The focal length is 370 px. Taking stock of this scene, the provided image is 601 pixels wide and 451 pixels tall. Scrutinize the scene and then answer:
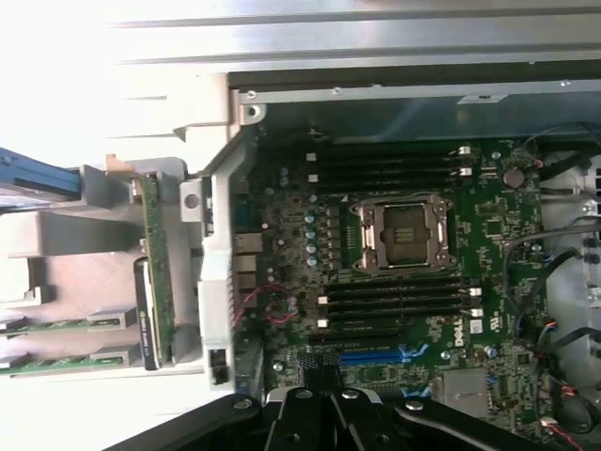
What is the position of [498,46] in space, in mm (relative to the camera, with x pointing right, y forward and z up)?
(210, 388, 194)

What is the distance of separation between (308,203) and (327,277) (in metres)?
0.075

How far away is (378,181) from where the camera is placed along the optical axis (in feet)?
1.188

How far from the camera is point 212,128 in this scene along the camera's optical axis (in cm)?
21.4

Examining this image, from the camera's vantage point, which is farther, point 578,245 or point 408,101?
point 578,245

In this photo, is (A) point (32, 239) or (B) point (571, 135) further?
(B) point (571, 135)

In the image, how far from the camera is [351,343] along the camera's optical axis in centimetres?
36.0

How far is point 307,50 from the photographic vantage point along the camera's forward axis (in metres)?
0.385

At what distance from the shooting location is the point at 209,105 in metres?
0.211

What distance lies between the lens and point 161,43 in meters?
0.383

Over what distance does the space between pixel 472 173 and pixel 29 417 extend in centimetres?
50.9

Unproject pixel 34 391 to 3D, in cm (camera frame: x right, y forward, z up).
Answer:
(-26.8, 36.9, -16.3)

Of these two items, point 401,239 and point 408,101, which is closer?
point 408,101

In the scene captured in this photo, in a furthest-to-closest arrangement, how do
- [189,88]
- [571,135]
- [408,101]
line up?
[571,135] → [408,101] → [189,88]

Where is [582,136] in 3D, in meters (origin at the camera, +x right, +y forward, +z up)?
(0.278, 0.360, 0.092)

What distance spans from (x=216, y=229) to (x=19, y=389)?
317 millimetres

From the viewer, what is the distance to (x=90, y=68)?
381 millimetres

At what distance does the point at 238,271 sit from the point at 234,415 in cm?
24.1

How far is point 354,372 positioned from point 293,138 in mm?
230

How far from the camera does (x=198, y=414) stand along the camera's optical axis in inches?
3.67

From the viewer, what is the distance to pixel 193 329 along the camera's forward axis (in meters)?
0.372

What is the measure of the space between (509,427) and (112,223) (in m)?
0.435

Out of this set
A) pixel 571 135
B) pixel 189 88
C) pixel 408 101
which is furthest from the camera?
pixel 571 135
